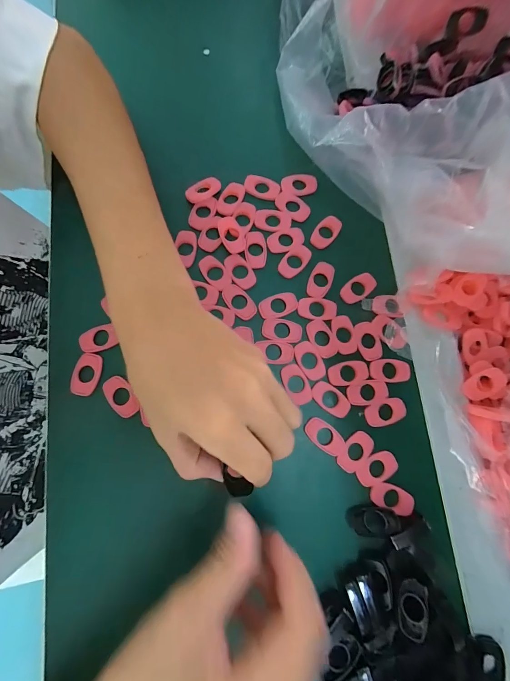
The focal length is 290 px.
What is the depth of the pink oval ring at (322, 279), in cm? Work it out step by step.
Opposite edges: (326, 262), (314, 297)
True size ≈ 3.1 cm
Size in the image = √((326 - 314)² + (297 - 262)²) = 37 px
Depth = focal length × true size / size in the image = 290 × 3.1 / 37 = 24.3 cm
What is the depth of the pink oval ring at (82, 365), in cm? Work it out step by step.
Opposite edges: (93, 353), (79, 396)
True size ≈ 3.4 cm
Size in the image = √((93 - 79)² + (396 - 353)²) = 45 px
Depth = focal length × true size / size in the image = 290 × 3.4 / 45 = 21.9 cm
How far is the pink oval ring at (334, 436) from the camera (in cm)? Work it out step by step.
Opposite edges: (308, 420), (340, 452)
True size ≈ 3.4 cm
Size in the image = √((340 - 308)² + (452 - 420)²) = 45 px
Depth = focal length × true size / size in the image = 290 × 3.4 / 45 = 21.9 cm
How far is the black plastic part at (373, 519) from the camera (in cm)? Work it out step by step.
Opposite edges: (346, 519), (402, 524)
True size ≈ 4.0 cm
Size in the image = √((402 - 346)² + (524 - 519)²) = 56 px
Depth = focal length × true size / size in the image = 290 × 4.0 / 56 = 20.7 cm
